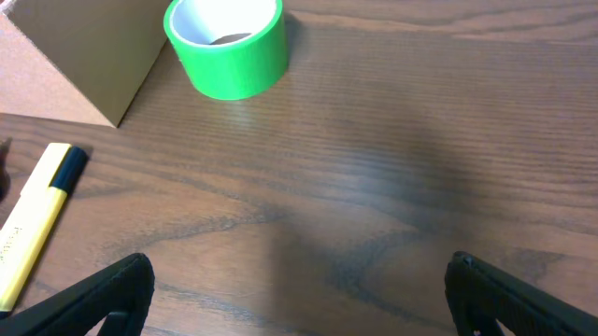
> Is the spot at [441, 29] at a shallower depth than the spot at [17, 35]? Reply YES or NO.
NO
> Please tell me the depth of the spot at [377, 127] as seen from the camera. In inches, please.
8.7 inches
> What's the z-distance of the spot at [374, 248] from the camera, in inches?
7.1 inches
